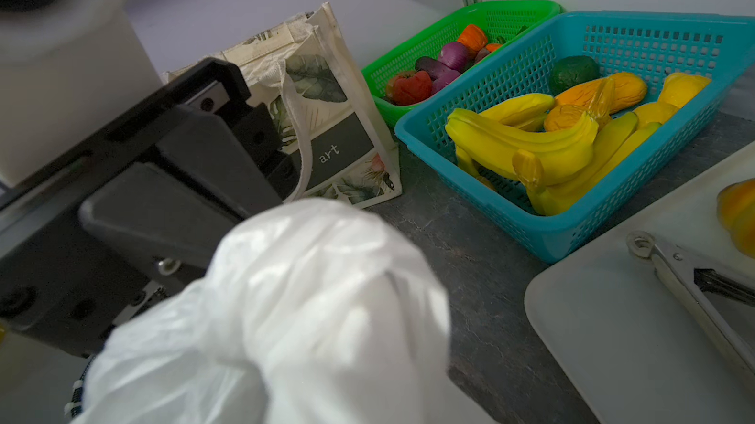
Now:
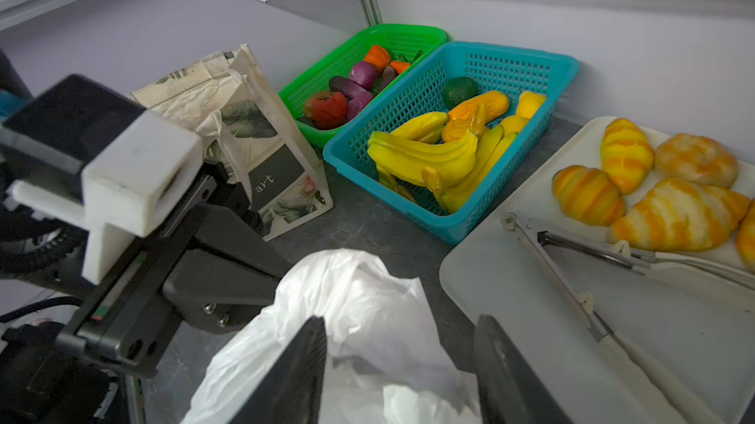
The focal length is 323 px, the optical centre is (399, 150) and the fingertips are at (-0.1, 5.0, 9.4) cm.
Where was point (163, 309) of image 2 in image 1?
[87, 249]
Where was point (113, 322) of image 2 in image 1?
out of view
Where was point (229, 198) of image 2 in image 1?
[242, 119]
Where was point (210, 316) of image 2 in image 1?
[169, 278]
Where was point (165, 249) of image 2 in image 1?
[111, 156]
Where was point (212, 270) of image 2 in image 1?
[161, 200]
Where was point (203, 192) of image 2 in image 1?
[204, 101]
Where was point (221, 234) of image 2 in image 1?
[194, 149]
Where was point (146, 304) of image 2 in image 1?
[40, 230]
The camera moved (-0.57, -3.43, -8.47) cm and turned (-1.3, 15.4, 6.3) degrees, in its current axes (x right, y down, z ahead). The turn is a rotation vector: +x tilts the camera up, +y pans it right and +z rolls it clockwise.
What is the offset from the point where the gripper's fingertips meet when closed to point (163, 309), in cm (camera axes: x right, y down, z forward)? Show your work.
Same point in image 1: (87, 249)
Lens distortion: small
Without the rotation = (87, 249) rotated by (1.3, -15.4, -6.3) degrees = (-121, 331)
Parallax in x = -121 - 163 = -284 px
Pixels from centre = -121 - 399 = -520 px
Depth = (focal length · move right - pixels from centre · move ahead) / parallax = (323 · (-0.57) - (-520) · (-8.47)) / (-284) = (-184.11 - 4404.4) / (-284) = -4588.51 / (-284) = 16.2 cm
Right of the camera ≈ -11.9 cm
Down from the camera ≈ 7.4 cm
Offset = (right, down, depth) - fingertips = (-11.9, 7.4, 16.2) - (-0.1, 5.0, 9.4) = (-11.8, 2.4, 6.8) cm
Between the fingers? no
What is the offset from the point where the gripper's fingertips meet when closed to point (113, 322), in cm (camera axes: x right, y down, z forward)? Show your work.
Same point in image 1: out of view, so can't triangulate
Estimated depth ≈ 13.8 cm
Right of the camera ≈ -12.3 cm
Down from the camera ≈ 6.9 cm
Offset = (right, down, depth) - fingertips = (-12.3, 6.9, 13.8) - (-0.1, 5.0, 9.4) = (-12.2, 1.9, 4.4) cm
Between the fingers? no
